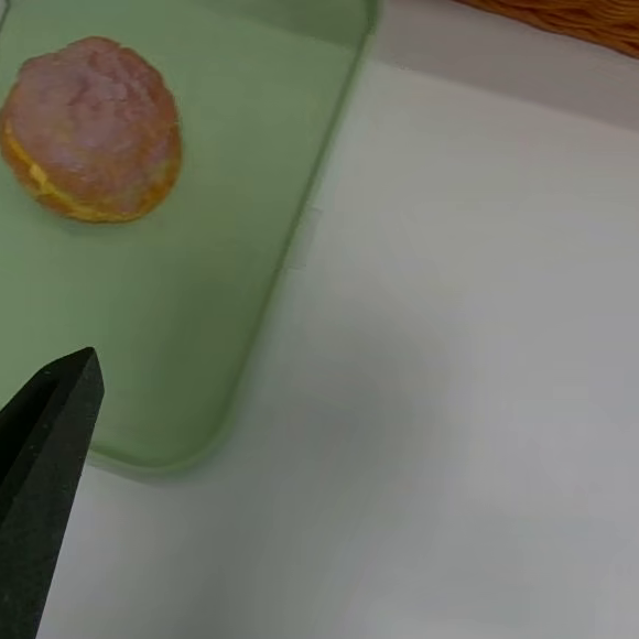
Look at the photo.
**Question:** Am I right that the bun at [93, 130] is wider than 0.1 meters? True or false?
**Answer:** false

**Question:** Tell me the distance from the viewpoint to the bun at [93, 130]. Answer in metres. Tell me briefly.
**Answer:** About 0.281 meters.

